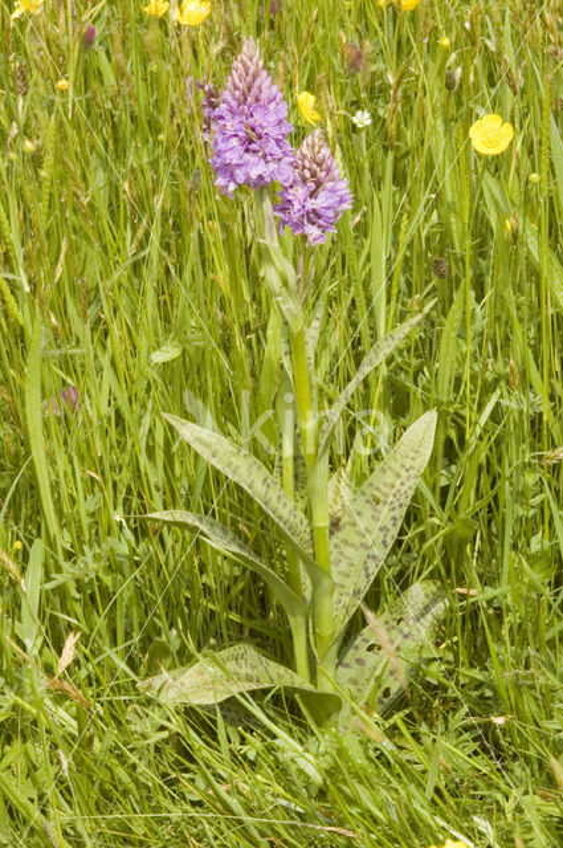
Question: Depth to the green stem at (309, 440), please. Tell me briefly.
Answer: I'd say 0.844 meters.

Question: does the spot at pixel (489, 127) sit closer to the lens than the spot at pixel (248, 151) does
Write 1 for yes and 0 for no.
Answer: 0

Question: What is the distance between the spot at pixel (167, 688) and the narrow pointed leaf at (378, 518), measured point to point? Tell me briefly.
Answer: Roughly 0.141 meters.

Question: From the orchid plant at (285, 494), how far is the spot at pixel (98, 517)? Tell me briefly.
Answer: Best guess: 0.144 meters.

